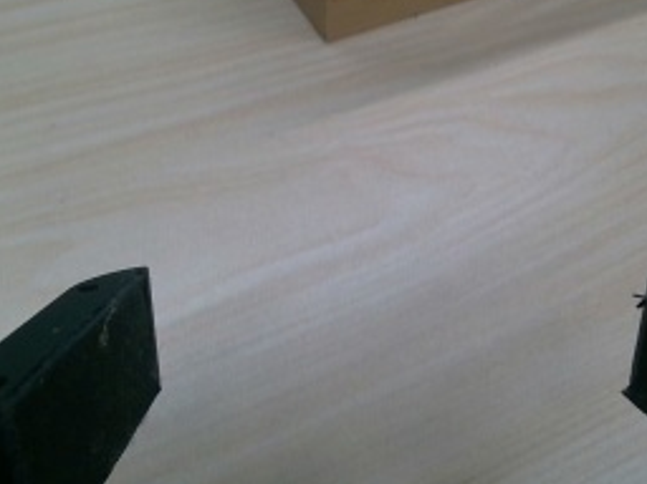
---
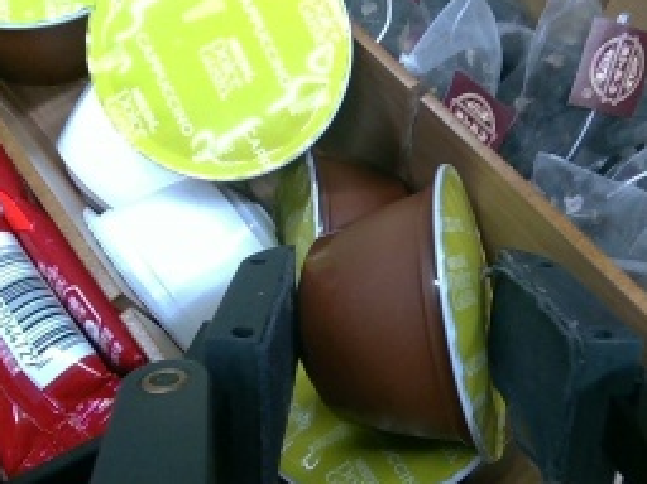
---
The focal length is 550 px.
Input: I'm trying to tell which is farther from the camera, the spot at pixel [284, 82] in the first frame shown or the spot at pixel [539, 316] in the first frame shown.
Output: The spot at pixel [284, 82] in the first frame shown
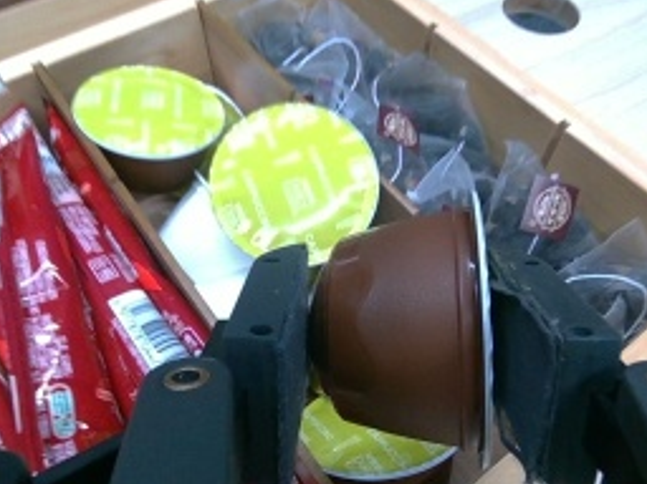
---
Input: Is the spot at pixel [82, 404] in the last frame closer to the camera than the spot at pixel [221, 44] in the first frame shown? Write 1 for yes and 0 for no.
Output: 1
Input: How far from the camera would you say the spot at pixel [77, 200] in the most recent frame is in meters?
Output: Roughly 0.189 meters
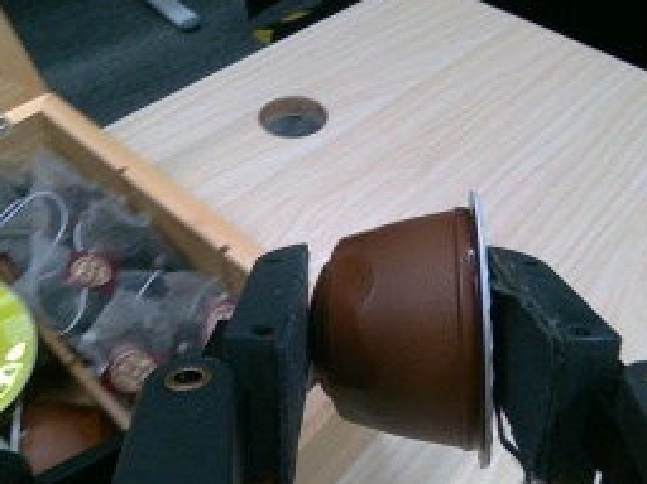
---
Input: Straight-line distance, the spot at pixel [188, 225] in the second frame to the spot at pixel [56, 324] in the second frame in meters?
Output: Roughly 0.035 meters
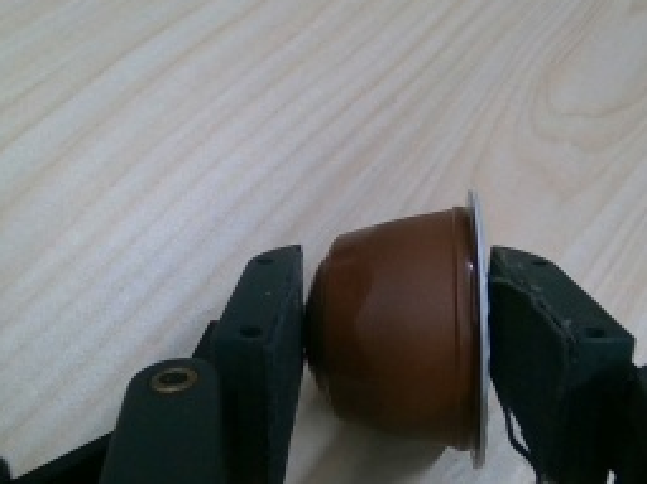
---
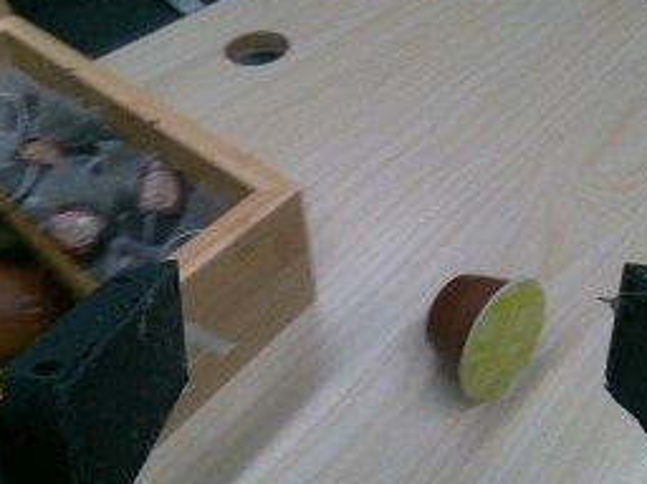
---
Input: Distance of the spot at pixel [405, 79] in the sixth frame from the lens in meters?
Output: Roughly 0.388 meters
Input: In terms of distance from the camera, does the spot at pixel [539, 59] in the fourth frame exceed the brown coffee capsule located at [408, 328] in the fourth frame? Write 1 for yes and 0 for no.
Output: 1
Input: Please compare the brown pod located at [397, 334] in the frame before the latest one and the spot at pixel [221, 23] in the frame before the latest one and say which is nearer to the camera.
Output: The brown pod located at [397, 334] in the frame before the latest one
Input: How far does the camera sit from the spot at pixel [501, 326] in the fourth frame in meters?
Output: Roughly 0.090 meters
